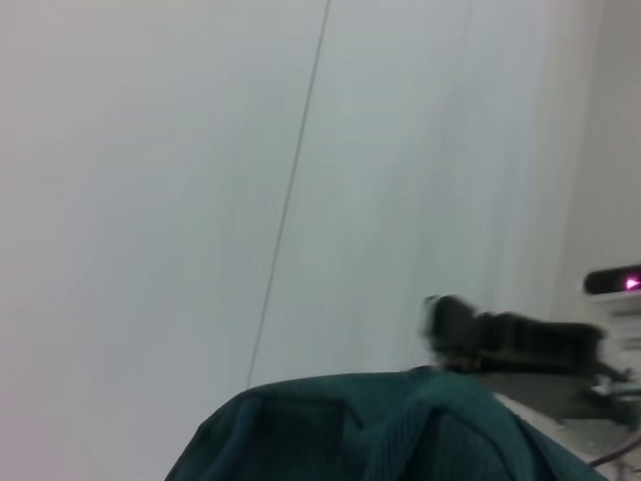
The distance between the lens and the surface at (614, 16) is 165 cm.
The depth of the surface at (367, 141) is 87 cm.
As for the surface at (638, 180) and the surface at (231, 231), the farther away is the surface at (638, 180).
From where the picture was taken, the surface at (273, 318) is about 75 cm away.
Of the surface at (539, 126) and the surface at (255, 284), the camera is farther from the surface at (539, 126).
